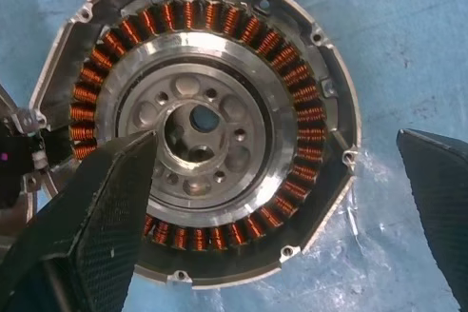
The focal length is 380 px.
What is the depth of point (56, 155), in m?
0.115
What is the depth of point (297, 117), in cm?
12.0
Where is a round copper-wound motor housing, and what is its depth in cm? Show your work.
Pixel: (201, 56)
Endpoints: (76, 14), (319, 227)
Size in pixels = sqrt((319 - 76)^2 + (227 - 14)^2) = 323 px
Physical size ≈ 9.5 cm
Depth = focal length * physical size / size in pixels = 380 * 9.5 / 323 = 11.2 cm
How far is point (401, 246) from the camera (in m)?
0.144
